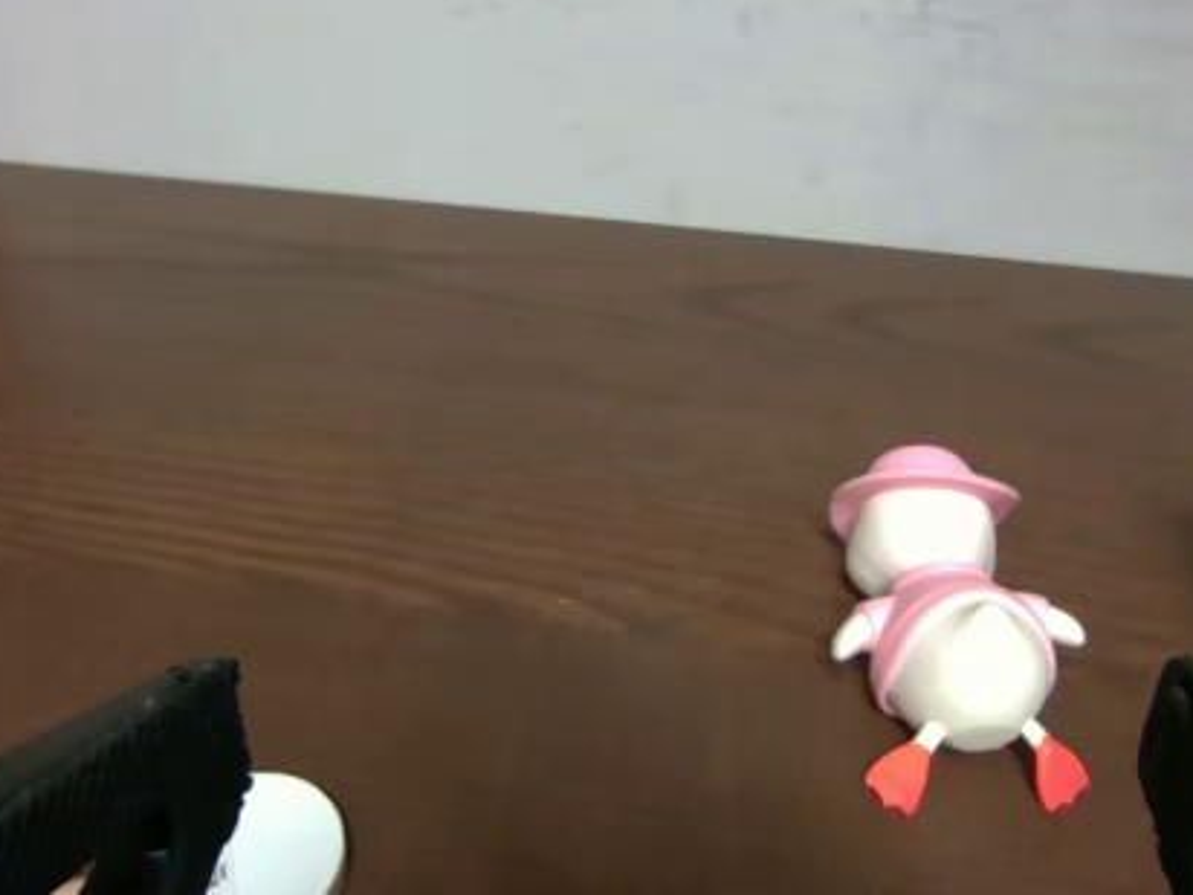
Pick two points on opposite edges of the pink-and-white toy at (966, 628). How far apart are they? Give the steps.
Physical size ≈ 7.6 cm
Edge pixels: (840, 631), (1081, 626)
Size in the image = √((1081 − 840)² + (631 − 626)²) = 241 px
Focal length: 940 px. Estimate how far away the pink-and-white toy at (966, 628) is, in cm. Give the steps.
Depth = focal length × physical size ÷ size in the image = 940 × 7.6 ÷ 241 = 29.6 cm
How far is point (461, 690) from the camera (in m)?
0.296
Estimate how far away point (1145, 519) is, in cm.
39.1
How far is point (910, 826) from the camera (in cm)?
26.6
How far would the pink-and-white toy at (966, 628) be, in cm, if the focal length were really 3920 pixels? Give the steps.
Depth = focal length × physical size ÷ size in the image = 3920 × 7.6 ÷ 241 = 123.6 cm
